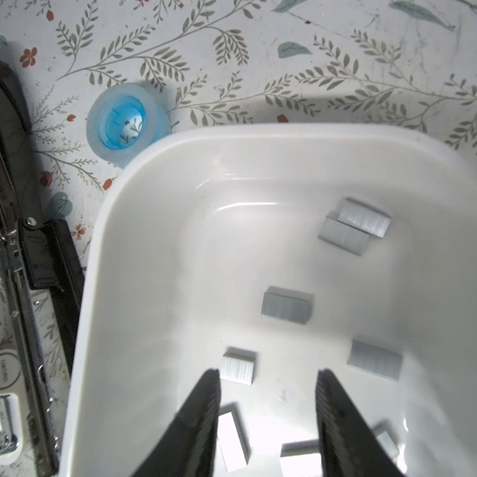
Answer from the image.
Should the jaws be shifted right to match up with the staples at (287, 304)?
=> yes
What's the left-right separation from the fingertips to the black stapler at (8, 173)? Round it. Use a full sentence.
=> The lateral move that lines the hand up with the black stapler at (8, 173) is 7 in left.
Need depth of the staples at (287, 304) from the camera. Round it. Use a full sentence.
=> From where the picture was taken, the staples at (287, 304) is about 6 in away.
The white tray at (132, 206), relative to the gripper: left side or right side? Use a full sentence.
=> Aligning the TCP with the white tray at (132, 206) requires a shift to the left.
